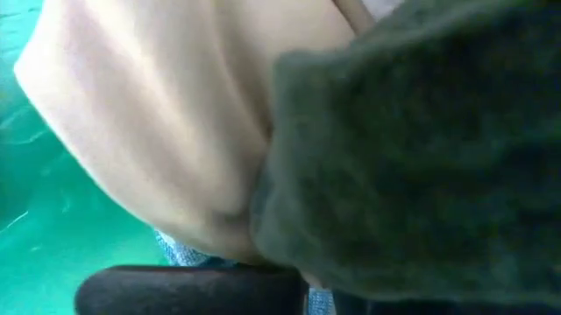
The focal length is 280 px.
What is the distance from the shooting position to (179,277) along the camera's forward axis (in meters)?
0.036

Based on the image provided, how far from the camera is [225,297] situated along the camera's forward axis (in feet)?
0.120

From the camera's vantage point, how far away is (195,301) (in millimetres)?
37

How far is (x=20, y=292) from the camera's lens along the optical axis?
0.100 meters

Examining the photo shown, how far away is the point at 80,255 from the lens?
0.358 feet

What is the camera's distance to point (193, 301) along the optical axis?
3.7 cm

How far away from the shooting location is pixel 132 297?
37mm

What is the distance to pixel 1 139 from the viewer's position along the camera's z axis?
8.8cm

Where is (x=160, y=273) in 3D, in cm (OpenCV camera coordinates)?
(-1.6, 1.4, 3.6)

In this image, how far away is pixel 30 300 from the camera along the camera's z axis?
101 millimetres
